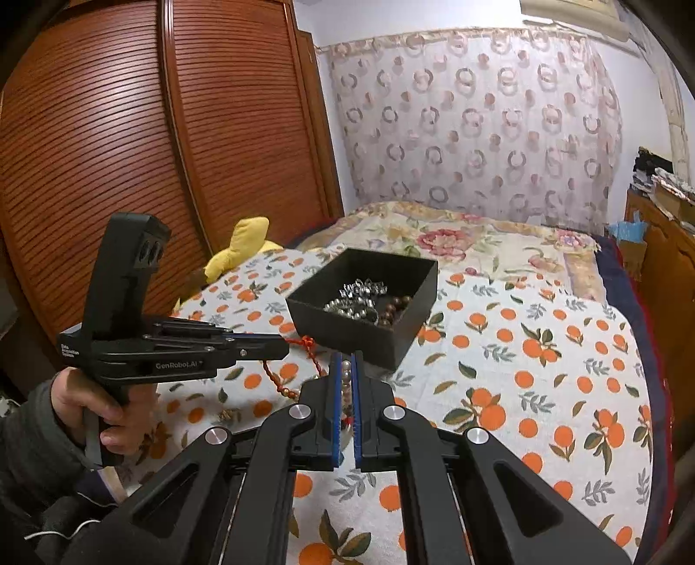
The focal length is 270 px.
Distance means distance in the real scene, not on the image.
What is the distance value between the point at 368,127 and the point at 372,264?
2049mm

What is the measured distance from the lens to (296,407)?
78 millimetres

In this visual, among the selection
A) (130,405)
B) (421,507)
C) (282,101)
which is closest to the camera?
(421,507)

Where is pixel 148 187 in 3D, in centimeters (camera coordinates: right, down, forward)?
(-65.1, -35.0, 65.5)

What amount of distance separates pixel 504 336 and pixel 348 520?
0.775ft

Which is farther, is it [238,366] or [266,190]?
[266,190]

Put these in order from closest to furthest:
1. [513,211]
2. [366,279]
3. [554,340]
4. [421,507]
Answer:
[421,507]
[554,340]
[366,279]
[513,211]

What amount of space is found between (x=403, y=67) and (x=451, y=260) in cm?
167.5

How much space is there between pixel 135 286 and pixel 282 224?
1103 mm

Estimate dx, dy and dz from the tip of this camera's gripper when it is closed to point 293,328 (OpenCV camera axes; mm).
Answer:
(-66, 7, 200)

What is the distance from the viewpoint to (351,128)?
6.494ft

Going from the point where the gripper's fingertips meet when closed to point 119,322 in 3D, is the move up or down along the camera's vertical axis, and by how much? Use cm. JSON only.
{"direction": "up", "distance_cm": 1.9}

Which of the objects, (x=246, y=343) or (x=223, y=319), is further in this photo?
(x=223, y=319)

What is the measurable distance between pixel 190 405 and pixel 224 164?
0.907m

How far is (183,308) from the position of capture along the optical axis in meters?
0.418

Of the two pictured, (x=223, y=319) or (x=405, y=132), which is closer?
(x=223, y=319)

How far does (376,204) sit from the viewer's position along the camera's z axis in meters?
1.440

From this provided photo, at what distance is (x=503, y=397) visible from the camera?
0.197 metres

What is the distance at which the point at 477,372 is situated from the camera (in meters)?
0.227

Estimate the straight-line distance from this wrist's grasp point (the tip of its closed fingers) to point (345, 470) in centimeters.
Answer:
11.0

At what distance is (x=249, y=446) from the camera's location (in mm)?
64

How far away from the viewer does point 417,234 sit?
3.924 feet

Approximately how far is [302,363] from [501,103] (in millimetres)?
2060

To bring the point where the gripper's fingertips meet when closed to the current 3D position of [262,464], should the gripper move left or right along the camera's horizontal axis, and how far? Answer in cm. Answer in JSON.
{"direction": "left", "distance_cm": 2.2}

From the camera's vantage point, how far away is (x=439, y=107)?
1538 mm

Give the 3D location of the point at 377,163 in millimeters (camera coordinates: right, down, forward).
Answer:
(265, -1092, 2060)

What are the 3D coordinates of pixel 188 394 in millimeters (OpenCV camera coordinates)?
(-183, 118, 256)
